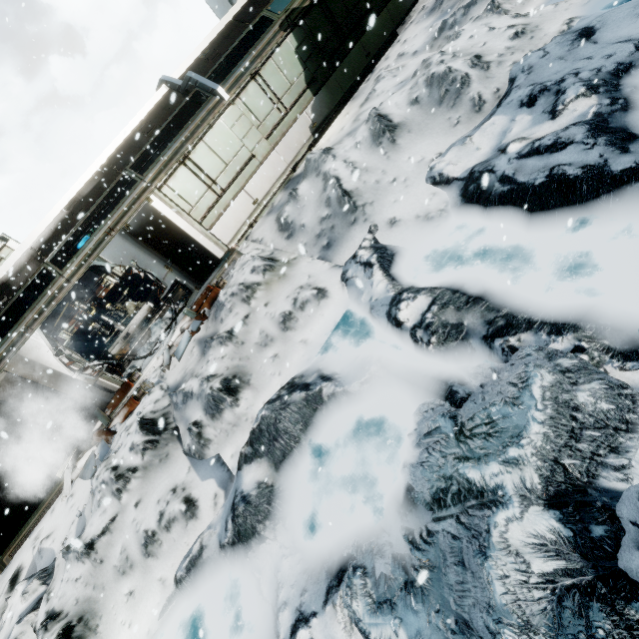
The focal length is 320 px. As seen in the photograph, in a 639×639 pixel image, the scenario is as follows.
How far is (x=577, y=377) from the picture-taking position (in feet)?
10.1

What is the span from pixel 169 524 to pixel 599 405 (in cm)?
677

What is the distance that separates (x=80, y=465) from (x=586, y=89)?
1380 centimetres

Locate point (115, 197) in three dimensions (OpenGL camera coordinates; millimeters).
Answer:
(-8812, 5279, -13789)

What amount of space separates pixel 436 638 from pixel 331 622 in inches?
47.9

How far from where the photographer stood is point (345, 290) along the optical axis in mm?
6938

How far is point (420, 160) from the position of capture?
743cm

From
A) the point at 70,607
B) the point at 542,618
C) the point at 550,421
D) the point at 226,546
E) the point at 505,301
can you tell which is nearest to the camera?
the point at 542,618

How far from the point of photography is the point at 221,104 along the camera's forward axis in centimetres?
1006

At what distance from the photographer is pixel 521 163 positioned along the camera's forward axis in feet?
16.8

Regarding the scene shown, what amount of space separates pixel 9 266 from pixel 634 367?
15003 millimetres

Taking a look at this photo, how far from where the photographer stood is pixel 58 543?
7.64m

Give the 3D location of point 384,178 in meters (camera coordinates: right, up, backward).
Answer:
(1.59, 3.43, -7.75)

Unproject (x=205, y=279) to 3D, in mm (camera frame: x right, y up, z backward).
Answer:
(-3835, 1357, -10719)

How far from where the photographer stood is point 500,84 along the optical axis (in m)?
7.09

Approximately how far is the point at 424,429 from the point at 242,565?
360cm

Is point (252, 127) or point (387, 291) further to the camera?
point (252, 127)

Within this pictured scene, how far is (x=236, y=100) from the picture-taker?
9.95 m

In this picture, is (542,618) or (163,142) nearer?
(542,618)

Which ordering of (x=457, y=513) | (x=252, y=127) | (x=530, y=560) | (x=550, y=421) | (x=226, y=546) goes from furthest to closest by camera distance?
(x=252, y=127) > (x=226, y=546) > (x=457, y=513) > (x=550, y=421) > (x=530, y=560)

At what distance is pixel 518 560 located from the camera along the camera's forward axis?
101 inches

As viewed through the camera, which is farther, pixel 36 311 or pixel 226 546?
pixel 36 311

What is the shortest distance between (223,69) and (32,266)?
38.2 ft
